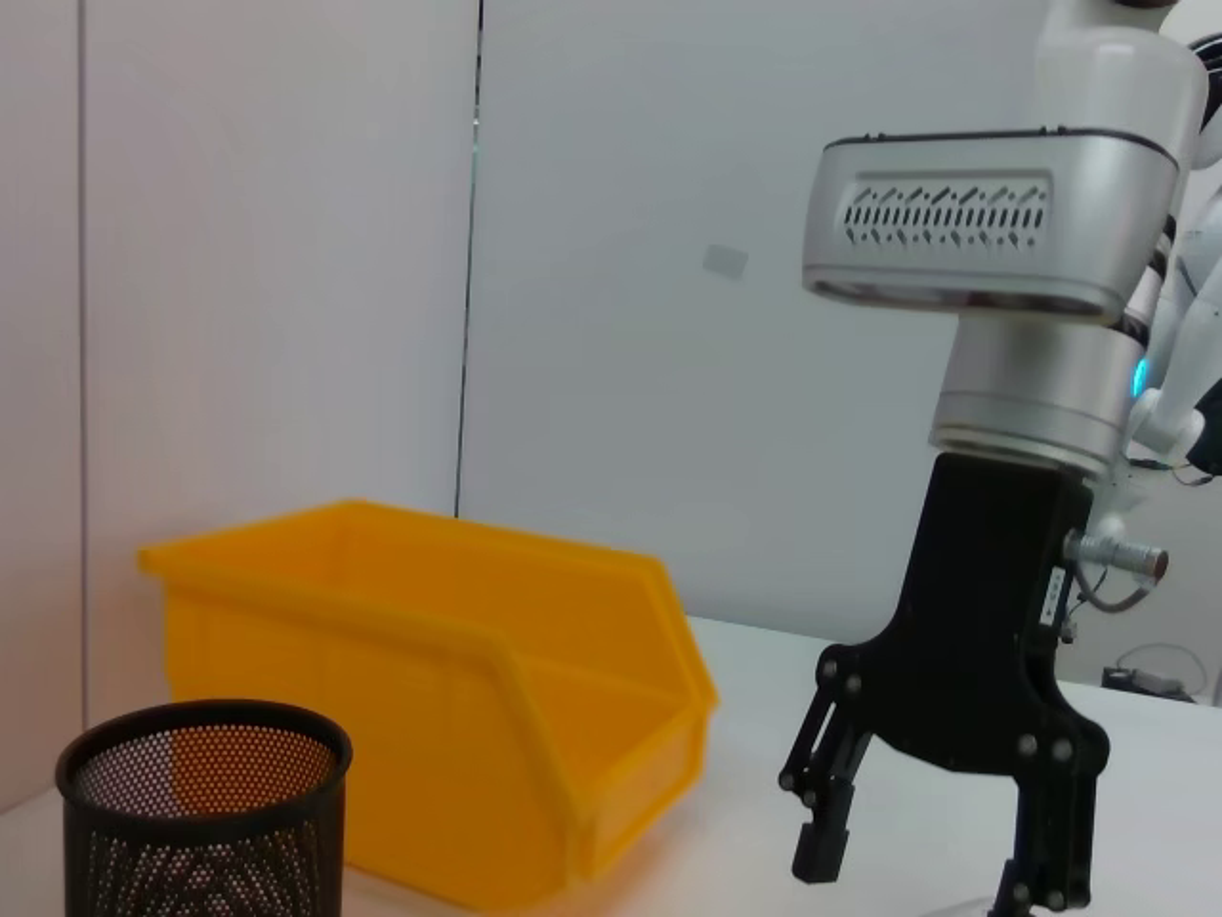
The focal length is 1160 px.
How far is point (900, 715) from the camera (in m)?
0.364
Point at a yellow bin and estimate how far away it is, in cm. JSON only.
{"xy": [516, 682], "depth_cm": 41.9}
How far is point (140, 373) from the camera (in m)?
0.558
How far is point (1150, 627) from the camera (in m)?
2.341
